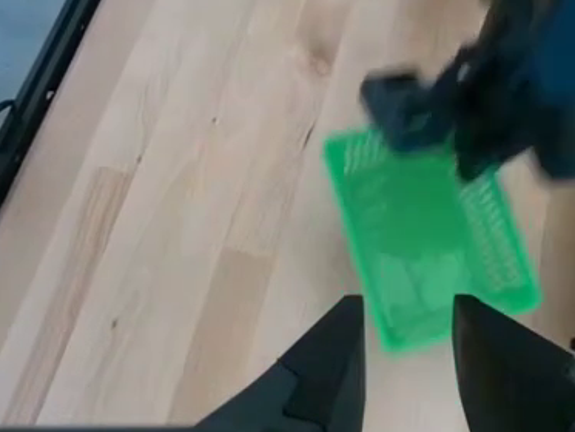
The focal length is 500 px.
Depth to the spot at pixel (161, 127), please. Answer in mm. Approx. 486 millimeters
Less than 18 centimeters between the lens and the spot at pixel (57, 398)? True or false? False
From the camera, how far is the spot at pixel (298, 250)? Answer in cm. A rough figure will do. Approx. 45 centimeters
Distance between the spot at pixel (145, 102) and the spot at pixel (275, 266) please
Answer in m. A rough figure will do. Approx. 0.20 meters
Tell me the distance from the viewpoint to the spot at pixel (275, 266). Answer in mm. Approx. 445 millimeters
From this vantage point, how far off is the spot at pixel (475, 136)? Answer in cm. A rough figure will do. Approx. 28 centimeters
